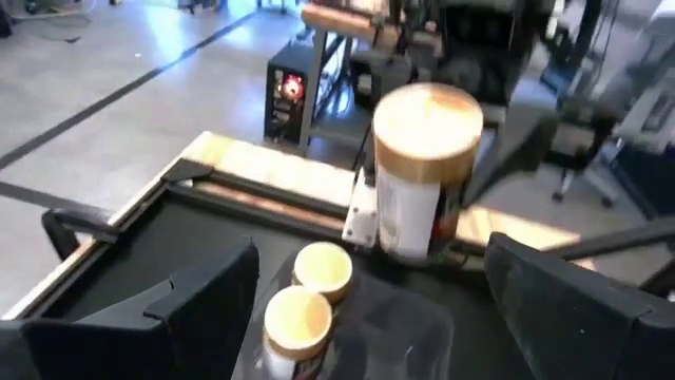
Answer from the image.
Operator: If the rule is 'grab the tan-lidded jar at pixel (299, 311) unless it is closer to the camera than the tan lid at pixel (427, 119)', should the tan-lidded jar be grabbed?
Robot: yes
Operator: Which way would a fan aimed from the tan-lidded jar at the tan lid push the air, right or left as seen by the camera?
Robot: right
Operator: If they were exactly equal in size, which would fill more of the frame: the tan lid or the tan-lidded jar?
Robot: the tan lid
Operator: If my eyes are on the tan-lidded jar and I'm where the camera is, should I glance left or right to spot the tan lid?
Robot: right
